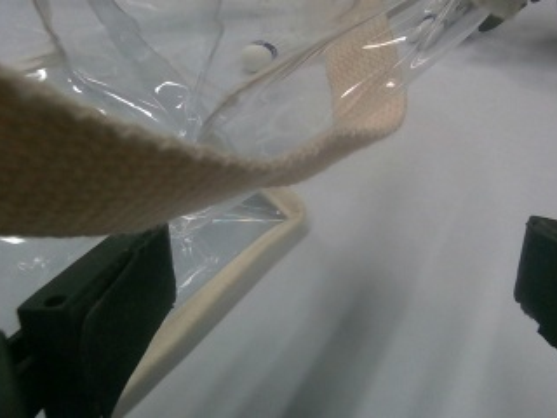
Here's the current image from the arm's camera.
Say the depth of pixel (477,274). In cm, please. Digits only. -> 17.3
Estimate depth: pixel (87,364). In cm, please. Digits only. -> 6.1
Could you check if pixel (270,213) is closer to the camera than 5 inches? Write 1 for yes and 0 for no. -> 0
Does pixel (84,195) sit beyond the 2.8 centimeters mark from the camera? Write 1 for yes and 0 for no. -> 1
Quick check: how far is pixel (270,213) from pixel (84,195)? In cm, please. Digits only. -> 14.5
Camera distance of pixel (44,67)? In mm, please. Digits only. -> 277
